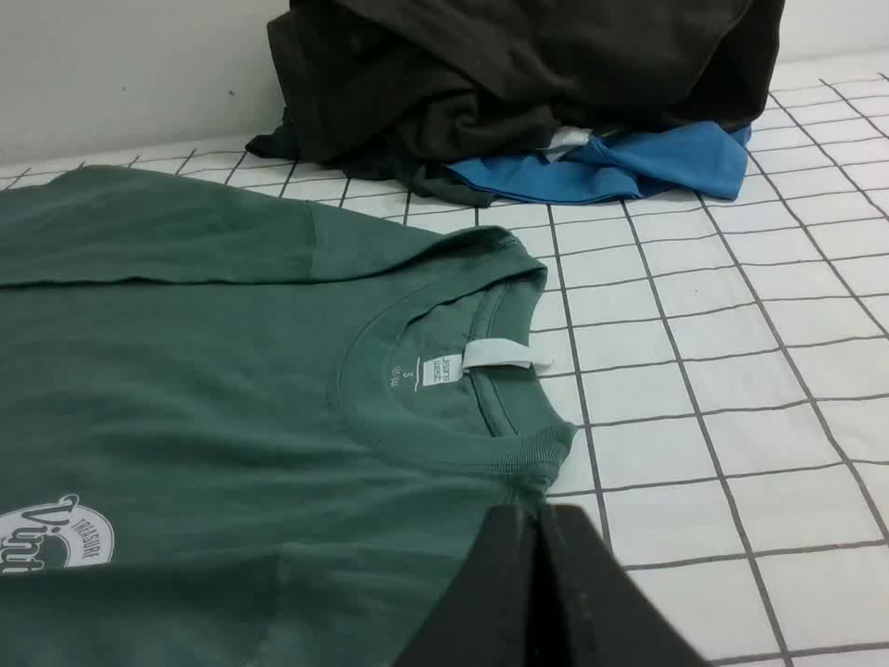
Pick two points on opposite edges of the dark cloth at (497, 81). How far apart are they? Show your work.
Real size ~ 35.4 cm
Edges: (280, 81), (769, 81)
Size in the image = 769 - 280 = 489 px
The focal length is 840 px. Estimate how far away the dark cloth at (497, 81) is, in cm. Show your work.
Depth = focal length * real size / size in the image = 840 * 35.4 / 489 = 60.8 cm
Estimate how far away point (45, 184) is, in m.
0.637
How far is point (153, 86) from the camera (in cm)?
71.8
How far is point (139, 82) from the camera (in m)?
0.716
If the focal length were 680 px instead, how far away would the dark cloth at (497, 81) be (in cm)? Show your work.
Depth = focal length * real size / size in the image = 680 * 35.4 / 489 = 49.2 cm
